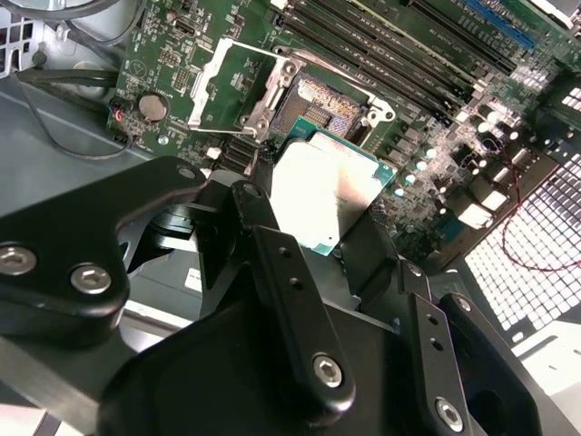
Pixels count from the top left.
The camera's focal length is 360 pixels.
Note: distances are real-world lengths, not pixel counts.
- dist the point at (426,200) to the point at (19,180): 300 millimetres.
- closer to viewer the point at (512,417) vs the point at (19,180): The point at (512,417).
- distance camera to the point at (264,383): 65 millimetres.
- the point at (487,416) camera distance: 91 millimetres.
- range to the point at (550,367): 496 millimetres.
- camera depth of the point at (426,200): 316 millimetres.
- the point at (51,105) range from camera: 276 millimetres.
